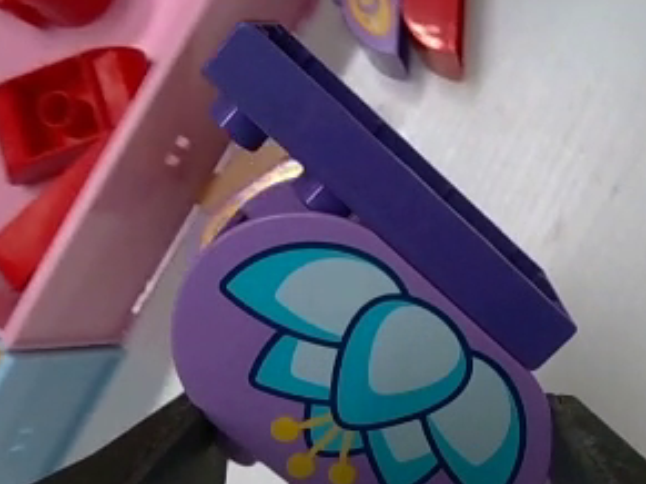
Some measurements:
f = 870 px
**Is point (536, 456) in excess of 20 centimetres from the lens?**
no

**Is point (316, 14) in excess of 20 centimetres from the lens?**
yes

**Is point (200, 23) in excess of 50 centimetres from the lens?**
no

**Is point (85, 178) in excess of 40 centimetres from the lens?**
no

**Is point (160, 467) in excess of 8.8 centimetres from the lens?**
yes

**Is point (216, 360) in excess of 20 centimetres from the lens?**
no

